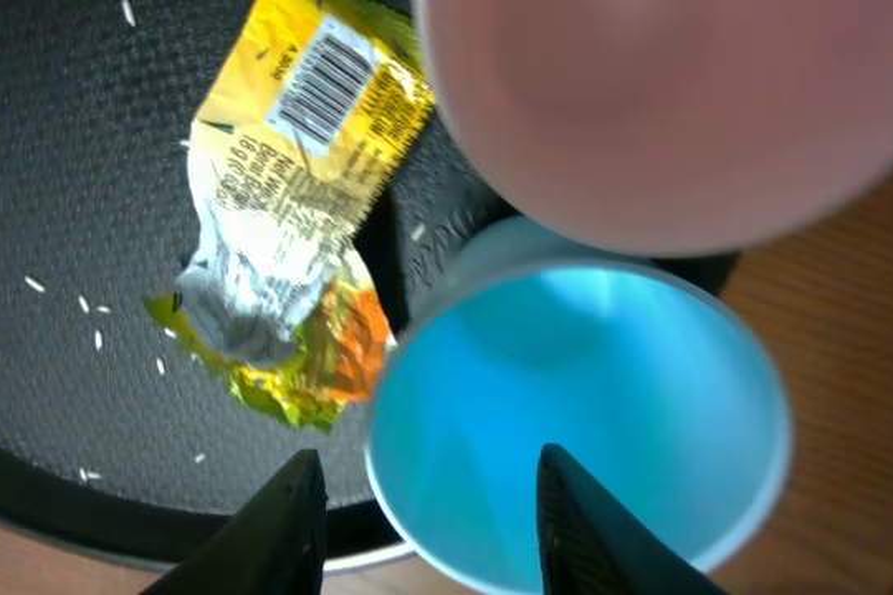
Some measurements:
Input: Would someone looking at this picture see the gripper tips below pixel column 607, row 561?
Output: No.
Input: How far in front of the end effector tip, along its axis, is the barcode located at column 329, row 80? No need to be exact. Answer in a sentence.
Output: Looking down the gripper's axis, the fingertips are behind the barcode located at column 329, row 80 by 8cm.
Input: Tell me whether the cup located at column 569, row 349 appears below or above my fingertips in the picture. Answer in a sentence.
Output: In the picture, the cup located at column 569, row 349 is above the fingertips.
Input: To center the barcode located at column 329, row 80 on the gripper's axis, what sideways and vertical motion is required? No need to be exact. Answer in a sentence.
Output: Getting the TCP in line with the barcode located at column 329, row 80 takes 3cm to the left and 6cm up.
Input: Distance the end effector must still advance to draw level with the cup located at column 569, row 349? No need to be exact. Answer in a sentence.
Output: In the gripper's forward direction, the gap from the tips to the cup located at column 569, row 349 measures 8cm.
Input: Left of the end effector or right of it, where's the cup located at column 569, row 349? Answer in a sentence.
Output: From the hand's current position, the cup located at column 569, row 349 is to the right.
